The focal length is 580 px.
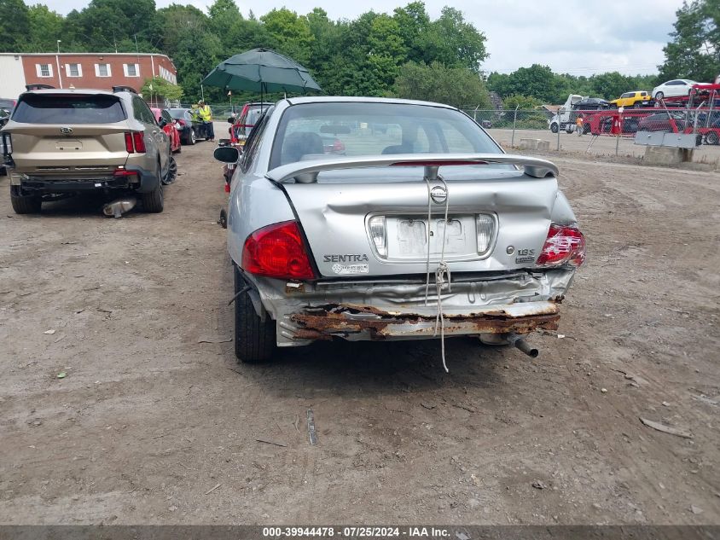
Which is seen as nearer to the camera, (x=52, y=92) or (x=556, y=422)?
(x=556, y=422)

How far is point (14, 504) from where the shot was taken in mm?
2392

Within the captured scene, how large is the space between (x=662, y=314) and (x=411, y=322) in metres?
2.89

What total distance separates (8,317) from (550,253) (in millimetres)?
4093

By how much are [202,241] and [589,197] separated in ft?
23.1

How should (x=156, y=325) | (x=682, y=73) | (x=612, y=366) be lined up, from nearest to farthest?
(x=612, y=366) < (x=156, y=325) < (x=682, y=73)

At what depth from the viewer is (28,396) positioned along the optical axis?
132 inches

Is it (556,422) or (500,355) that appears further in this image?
(500,355)

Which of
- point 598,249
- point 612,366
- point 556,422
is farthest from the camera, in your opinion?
point 598,249

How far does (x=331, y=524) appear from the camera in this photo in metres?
2.31

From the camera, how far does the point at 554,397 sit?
3405 millimetres

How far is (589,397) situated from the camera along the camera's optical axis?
11.1ft

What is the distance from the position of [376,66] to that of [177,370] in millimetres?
77095

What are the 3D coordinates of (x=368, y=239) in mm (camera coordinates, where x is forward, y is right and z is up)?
(2910, 40, 153)

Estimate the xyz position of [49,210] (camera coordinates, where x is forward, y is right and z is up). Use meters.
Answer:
(9.11, -4.83, 0.93)

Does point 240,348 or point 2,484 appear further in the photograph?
point 240,348

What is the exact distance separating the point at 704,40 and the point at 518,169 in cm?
7065

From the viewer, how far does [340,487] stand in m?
2.54

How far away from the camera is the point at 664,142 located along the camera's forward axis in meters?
16.9

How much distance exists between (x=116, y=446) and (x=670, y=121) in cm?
2100

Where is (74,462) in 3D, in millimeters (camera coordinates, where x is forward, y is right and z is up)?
(2704, -1321, -892)

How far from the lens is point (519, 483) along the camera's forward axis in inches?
101

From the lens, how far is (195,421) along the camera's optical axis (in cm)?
308
